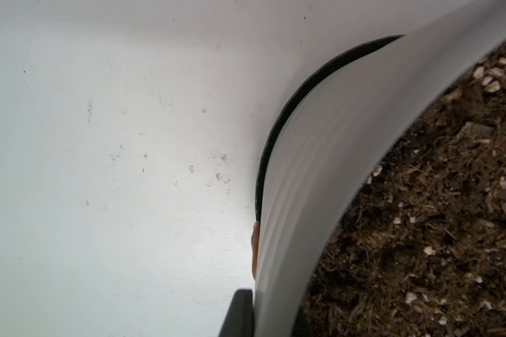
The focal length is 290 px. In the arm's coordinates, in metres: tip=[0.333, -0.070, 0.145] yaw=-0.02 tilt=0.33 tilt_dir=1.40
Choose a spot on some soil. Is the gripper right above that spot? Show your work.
Soil: pixel (493, 283)
Spot straight below the gripper: (267, 302)
Gap right in the picture ≈ 0.099 m
Gap up in the picture ≈ -0.014 m (measured in the arm's xy plane; from this camera angle, the point appears above the landing spot)
Picture right, in the arm's axes = (cos(yaw), sin(yaw)) = (cos(-0.02), sin(-0.02)) = (1.000, -0.020)
Picture up, in the arm's axes = (-sin(yaw), cos(yaw)) = (0.020, 1.000)
Move = gap right × picture right + gap up × picture up = 0.099 × (1.000, -0.020) + (-0.014) × (0.020, 1.000) = (0.099, -0.016) m
Target = tip + move = (0.333, -0.070) + (0.099, -0.016) = (0.432, -0.086) m
Length of the move = √(0.099² + (-0.016)²) = 0.100 m
Lined up (within 0.02 m)? 0.100 ≥ 0.02, so no
